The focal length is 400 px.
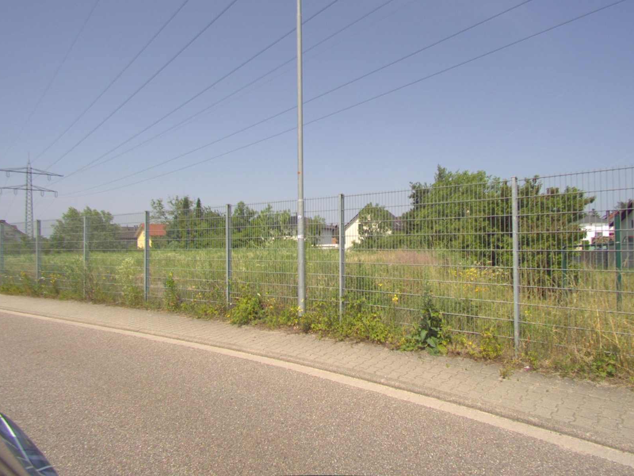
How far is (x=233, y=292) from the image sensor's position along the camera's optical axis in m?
7.60

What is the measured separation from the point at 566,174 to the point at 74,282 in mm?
11961

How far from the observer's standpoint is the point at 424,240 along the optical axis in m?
29.1

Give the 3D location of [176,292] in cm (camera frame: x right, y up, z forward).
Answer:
(-301, -113, 861)

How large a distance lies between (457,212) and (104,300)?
2312 cm

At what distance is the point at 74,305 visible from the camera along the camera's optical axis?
30.5 feet

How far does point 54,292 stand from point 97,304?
2.55 meters

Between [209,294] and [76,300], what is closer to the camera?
[209,294]

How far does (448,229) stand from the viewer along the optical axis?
29152 mm

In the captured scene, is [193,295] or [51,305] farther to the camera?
[51,305]

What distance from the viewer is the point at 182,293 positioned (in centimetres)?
927

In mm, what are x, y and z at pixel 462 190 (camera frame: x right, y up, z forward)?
(10893, 3432, 29260)

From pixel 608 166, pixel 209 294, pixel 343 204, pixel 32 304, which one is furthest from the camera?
pixel 32 304

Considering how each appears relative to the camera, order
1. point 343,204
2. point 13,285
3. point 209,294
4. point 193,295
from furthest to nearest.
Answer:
point 13,285
point 209,294
point 193,295
point 343,204

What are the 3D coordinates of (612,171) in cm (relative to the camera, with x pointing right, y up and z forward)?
(298, 65, 391)

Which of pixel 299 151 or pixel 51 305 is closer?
pixel 299 151

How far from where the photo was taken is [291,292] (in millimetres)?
7848

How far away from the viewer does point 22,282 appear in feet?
38.9

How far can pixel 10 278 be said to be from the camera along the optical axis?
481 inches

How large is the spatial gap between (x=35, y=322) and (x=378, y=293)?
21.3ft

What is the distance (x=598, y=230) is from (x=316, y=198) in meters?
3.79

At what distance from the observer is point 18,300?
10.4m

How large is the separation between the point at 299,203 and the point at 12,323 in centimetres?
596
